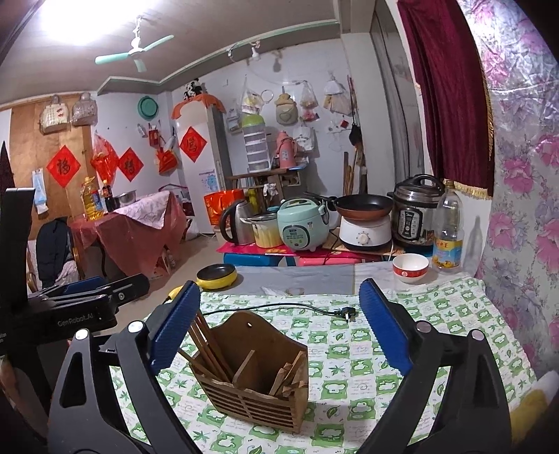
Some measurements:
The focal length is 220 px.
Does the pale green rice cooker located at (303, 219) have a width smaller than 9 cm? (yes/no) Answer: no
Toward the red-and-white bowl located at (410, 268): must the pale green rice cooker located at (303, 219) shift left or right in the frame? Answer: right
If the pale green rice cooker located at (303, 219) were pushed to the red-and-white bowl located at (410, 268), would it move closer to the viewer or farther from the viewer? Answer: closer
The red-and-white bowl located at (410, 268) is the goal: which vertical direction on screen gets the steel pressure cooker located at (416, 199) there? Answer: down
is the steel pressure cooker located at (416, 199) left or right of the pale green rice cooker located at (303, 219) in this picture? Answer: right
